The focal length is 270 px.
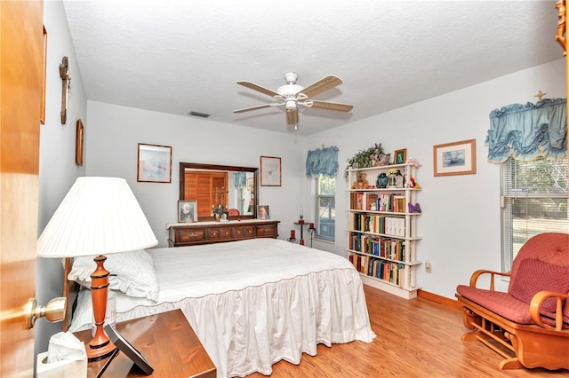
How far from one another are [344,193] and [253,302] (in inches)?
124

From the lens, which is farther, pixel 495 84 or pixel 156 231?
pixel 156 231

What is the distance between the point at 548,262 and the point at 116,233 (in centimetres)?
313

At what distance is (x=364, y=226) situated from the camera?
4.12m

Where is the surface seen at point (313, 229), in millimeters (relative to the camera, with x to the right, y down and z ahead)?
(551, 771, 5207)

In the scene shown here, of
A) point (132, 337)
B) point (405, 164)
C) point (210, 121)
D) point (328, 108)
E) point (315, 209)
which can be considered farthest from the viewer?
point (315, 209)

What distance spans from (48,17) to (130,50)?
97 cm

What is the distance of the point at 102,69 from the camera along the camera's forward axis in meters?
2.67

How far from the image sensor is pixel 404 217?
3.61 meters

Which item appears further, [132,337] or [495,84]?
[495,84]

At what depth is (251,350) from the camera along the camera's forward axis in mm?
1990

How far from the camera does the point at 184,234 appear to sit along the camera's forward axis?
3.75 meters

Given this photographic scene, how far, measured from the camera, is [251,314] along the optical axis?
1969mm

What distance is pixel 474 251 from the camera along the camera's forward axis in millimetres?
3074

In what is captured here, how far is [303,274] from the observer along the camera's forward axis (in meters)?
2.23

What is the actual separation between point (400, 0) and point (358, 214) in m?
3.04

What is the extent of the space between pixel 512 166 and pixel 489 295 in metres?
1.39

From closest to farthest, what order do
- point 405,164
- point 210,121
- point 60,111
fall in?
point 60,111, point 405,164, point 210,121

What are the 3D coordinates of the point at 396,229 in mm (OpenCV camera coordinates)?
(1507, 542, 3660)

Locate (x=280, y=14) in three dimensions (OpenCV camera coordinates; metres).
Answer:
(-0.03, -1.18, 1.85)

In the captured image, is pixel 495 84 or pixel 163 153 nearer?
pixel 495 84

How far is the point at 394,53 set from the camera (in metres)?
2.36

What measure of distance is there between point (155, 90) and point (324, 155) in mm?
2971
